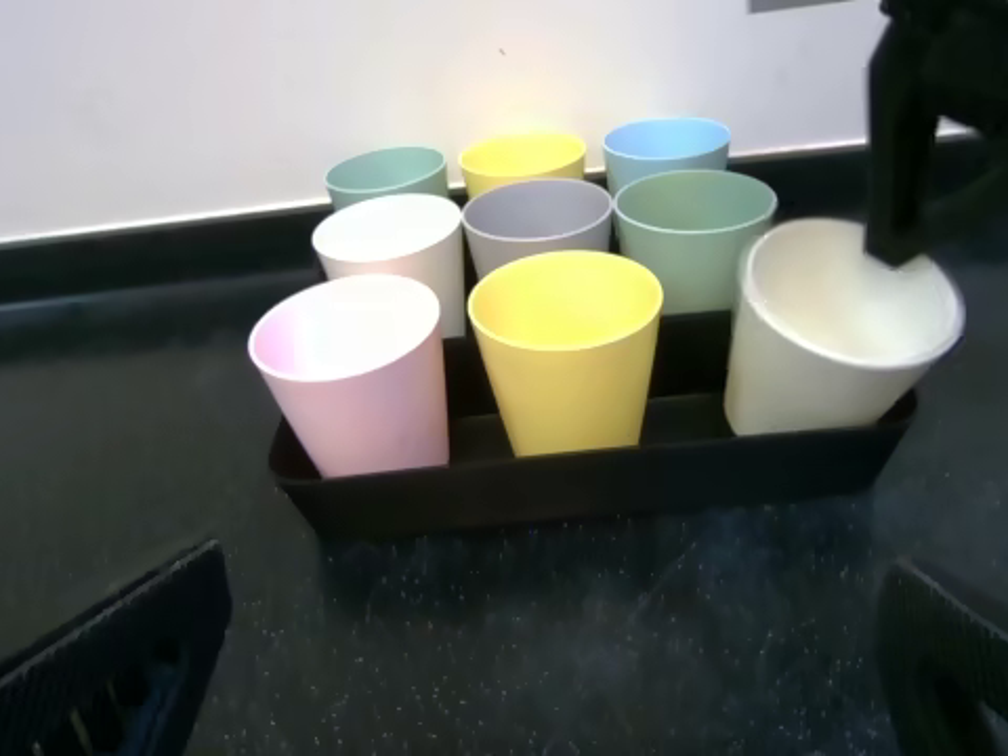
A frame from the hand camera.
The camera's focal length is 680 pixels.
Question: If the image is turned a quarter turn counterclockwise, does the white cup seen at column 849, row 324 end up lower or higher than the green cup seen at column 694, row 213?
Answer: Higher.

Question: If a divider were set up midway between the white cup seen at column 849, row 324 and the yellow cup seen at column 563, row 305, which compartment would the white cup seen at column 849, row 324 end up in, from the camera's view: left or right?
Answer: Right.

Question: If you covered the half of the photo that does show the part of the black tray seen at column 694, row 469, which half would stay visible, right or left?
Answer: Left.

